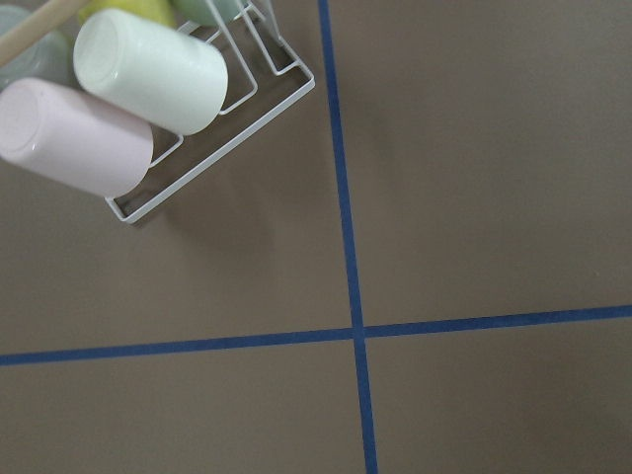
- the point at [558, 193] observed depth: 40.2 centimetres
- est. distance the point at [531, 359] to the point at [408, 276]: 12.1 centimetres
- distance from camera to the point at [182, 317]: 41.6 centimetres
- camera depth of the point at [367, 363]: 39.4 centimetres
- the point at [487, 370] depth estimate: 38.4 centimetres
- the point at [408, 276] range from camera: 40.2 centimetres
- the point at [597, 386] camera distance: 37.4 centimetres
